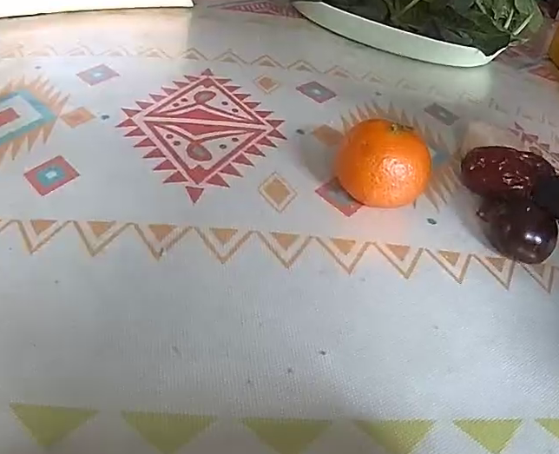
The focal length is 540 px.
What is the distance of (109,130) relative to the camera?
0.221m

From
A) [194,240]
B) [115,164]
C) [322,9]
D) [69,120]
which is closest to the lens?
[194,240]

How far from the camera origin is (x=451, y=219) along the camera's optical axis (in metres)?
0.214

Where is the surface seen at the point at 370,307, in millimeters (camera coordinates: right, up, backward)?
(29, -25, -168)

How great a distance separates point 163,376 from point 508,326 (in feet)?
0.387

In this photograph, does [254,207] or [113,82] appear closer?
[254,207]

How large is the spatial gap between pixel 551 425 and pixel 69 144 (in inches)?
8.18

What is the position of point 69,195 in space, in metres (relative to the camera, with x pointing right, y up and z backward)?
(-0.076, 0.014, -0.185)

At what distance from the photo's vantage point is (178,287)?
161mm

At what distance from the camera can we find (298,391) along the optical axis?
14.0cm

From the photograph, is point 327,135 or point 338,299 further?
point 327,135

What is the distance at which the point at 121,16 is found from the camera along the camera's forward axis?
328mm

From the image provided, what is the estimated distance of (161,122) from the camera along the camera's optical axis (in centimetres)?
23.0

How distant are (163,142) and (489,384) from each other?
15.6 cm

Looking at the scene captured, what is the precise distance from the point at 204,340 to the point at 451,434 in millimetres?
76

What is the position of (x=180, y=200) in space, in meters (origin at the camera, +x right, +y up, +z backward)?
(-0.036, 0.010, -0.192)

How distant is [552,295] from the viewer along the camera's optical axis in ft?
0.626

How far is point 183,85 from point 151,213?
0.101 metres

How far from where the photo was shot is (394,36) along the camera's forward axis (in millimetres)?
327

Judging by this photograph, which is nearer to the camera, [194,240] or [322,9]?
[194,240]

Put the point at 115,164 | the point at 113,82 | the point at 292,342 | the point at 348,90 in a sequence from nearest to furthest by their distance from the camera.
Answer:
the point at 292,342 → the point at 115,164 → the point at 113,82 → the point at 348,90

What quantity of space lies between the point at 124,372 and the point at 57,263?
4.7 centimetres

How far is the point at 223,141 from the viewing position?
0.225m
